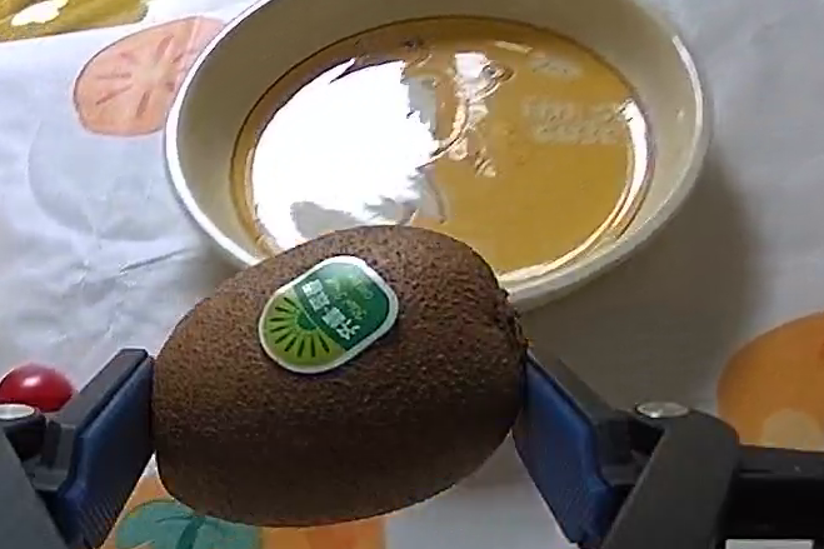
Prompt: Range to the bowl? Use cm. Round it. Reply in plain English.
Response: The bowl lies at roughly 34 centimetres from the camera.

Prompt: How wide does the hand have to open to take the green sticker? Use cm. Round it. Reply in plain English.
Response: The estimated width of the green sticker is 2 centimetres.

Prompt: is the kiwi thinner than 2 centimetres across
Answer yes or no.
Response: No

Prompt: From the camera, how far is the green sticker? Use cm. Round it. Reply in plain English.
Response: The camera sees the green sticker at a depth of 12 centimetres.

